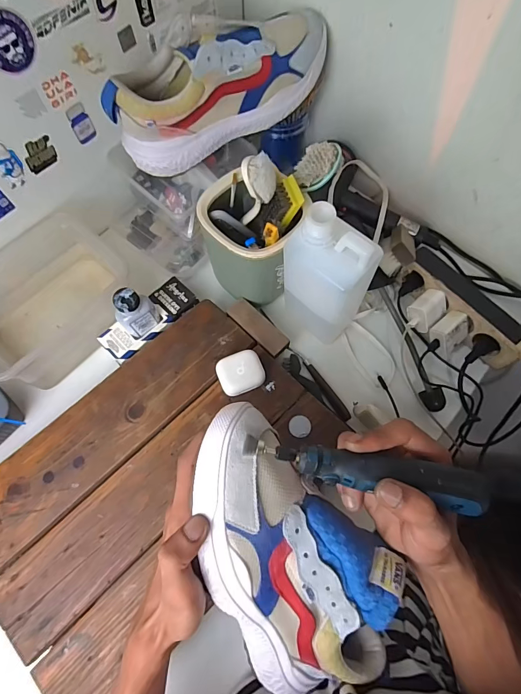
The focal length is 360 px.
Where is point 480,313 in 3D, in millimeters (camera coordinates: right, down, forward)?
(304, -47, 499)

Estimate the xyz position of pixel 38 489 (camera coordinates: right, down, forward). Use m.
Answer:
(-0.263, 0.169, 0.428)

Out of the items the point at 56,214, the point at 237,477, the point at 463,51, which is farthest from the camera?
the point at 56,214

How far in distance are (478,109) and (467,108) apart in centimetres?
1.4

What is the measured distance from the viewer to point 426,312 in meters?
0.493

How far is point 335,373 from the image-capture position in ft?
1.692

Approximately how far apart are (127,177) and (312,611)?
0.596 m

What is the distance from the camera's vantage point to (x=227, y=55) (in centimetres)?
41.8

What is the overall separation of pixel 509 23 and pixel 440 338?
334 mm

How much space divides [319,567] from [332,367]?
0.933 feet

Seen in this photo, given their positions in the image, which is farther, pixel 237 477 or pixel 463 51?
pixel 463 51

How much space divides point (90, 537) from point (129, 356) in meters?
0.219

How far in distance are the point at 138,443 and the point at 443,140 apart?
55.7cm

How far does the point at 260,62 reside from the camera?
0.443 m

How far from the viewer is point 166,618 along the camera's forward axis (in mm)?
266

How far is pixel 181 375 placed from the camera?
1.549ft

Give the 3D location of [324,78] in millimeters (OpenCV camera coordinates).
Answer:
(94, -393, 535)

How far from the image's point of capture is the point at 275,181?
39.7cm

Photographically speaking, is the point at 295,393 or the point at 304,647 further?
the point at 295,393

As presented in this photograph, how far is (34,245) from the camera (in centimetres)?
50.3

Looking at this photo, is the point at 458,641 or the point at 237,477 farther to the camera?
the point at 458,641

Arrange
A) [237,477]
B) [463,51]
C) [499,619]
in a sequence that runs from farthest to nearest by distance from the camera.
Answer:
1. [463,51]
2. [499,619]
3. [237,477]

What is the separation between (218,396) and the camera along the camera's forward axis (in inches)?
18.24
